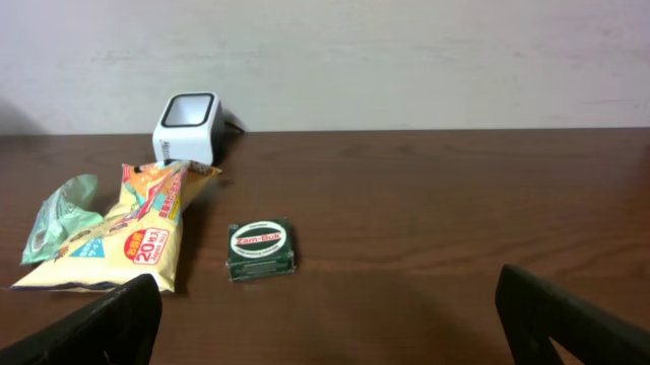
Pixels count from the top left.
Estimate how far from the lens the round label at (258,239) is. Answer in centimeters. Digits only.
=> 32.6
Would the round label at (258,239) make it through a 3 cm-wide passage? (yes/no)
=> no
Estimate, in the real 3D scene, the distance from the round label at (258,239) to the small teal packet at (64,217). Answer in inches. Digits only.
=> 8.3
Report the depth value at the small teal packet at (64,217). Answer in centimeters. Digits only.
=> 34.5
